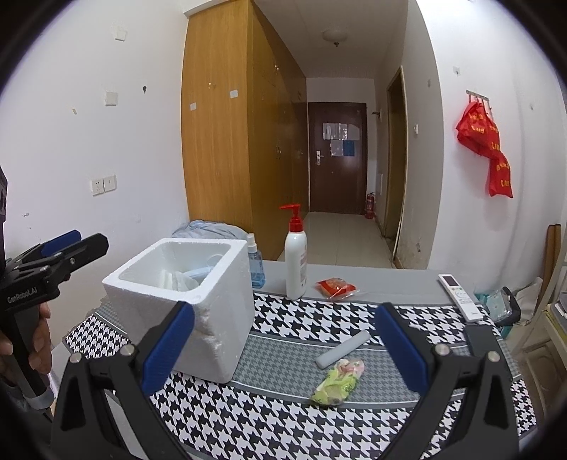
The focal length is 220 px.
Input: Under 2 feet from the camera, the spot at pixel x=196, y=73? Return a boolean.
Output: False
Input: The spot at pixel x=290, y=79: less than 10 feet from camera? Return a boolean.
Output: True
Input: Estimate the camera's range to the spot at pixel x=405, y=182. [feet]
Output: 5.8 feet.
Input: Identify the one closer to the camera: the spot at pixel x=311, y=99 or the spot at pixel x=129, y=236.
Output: The spot at pixel x=129, y=236.
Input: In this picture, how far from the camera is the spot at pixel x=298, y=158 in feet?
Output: 9.7 feet.
